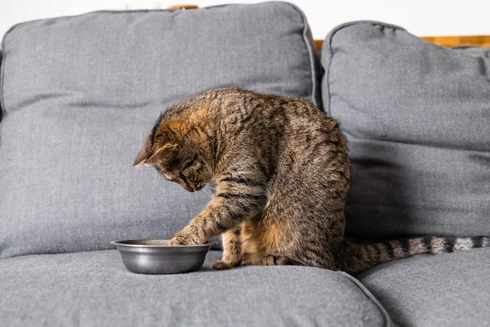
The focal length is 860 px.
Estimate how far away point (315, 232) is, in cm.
150.3
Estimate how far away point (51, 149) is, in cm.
163.0
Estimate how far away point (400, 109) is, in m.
1.66
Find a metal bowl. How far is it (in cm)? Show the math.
Position in the image: (161, 256)
Endpoints: (119, 253), (203, 258)
Apparent size = sqrt((203 - 119)^2 + (258 - 253)^2) = 84 px
Real size ≈ 13.0 cm
Depth = focal length * real size / apparent size = 860 * 13.0 / 84 = 133.1 cm
